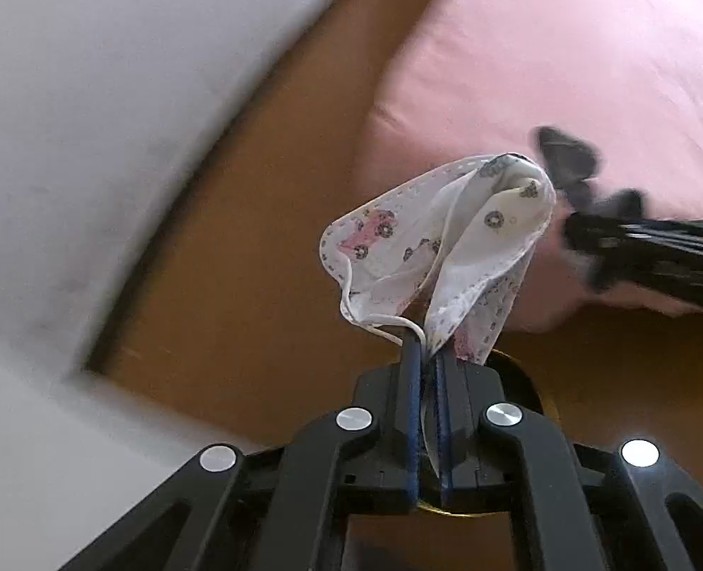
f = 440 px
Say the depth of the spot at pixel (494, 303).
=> roughly 12.4 cm
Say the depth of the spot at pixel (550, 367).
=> roughly 78.6 cm
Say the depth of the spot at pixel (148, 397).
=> roughly 81.9 cm
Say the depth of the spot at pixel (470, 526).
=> roughly 67.0 cm
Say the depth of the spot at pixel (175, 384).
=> roughly 83.2 cm
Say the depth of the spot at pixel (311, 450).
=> roughly 7.2 cm
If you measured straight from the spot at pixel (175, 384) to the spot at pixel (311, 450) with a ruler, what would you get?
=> roughly 86.0 cm
